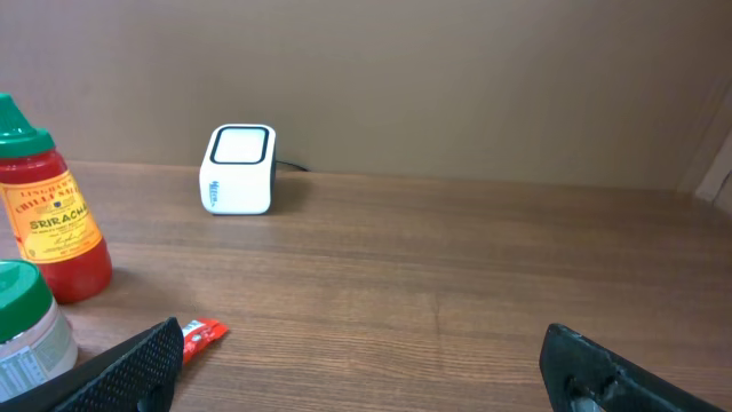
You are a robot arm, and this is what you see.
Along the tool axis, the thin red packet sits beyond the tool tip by 16.1 cm.
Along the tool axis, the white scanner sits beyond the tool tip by 38.0 cm.
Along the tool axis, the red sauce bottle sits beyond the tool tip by 19.6 cm.
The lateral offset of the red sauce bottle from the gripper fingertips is 25.6 cm left.
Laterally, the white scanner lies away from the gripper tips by 16.3 cm left.
